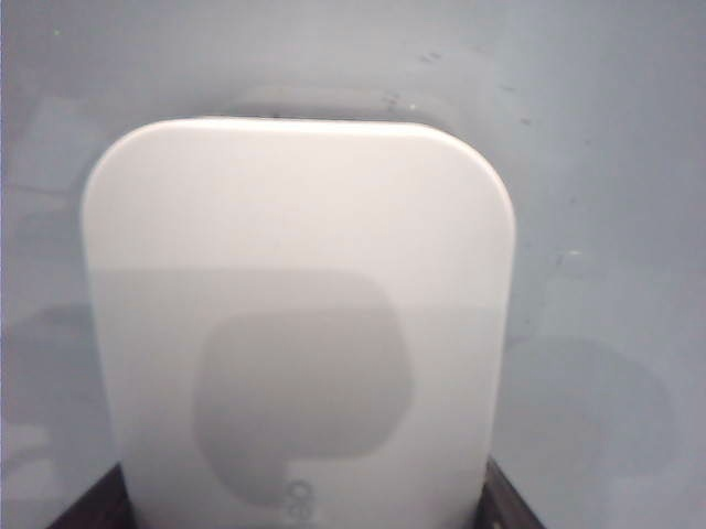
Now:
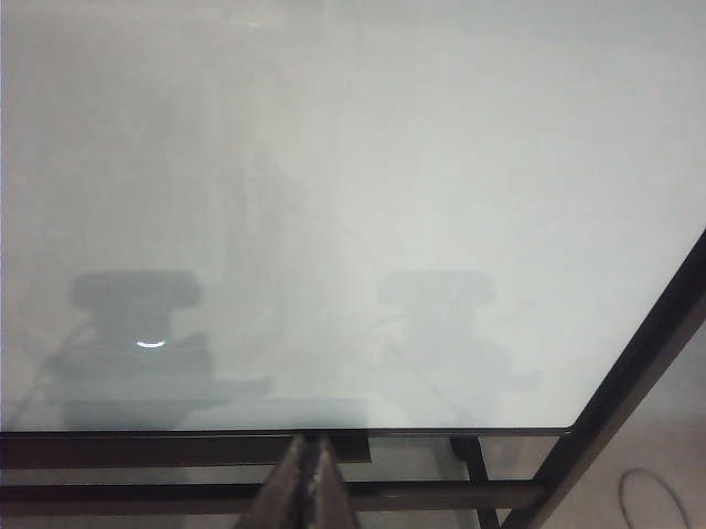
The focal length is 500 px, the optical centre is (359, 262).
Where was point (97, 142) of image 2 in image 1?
out of view
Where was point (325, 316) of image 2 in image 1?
out of view
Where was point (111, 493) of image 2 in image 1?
out of view
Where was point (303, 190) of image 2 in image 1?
out of view
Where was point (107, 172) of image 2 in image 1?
out of view
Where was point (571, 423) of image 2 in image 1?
out of view
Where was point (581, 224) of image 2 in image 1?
out of view
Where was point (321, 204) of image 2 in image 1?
out of view
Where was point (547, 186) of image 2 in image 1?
out of view
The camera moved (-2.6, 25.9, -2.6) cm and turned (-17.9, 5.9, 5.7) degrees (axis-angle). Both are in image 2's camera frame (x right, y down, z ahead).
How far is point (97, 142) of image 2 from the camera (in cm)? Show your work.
Same point in image 1: out of view, so can't triangulate
Estimated depth ~ 29.6 cm
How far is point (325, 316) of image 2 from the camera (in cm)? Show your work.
Same point in image 1: out of view, so can't triangulate
Estimated depth ~ 42.5 cm
